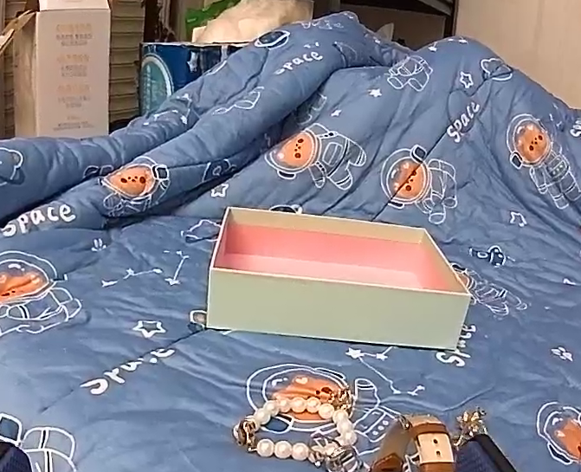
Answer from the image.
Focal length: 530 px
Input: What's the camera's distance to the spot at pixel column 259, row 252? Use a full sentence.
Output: The distance from the camera to the spot at pixel column 259, row 252 is 527 millimeters.
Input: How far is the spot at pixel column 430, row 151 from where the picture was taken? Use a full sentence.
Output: From the lens, the spot at pixel column 430, row 151 is about 650 millimeters away.
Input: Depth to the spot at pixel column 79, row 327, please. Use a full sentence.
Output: From where the picture was taken, the spot at pixel column 79, row 327 is about 345 millimeters away.
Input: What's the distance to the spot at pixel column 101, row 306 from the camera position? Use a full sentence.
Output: The distance between the camera and the spot at pixel column 101, row 306 comes out to 378 millimeters.
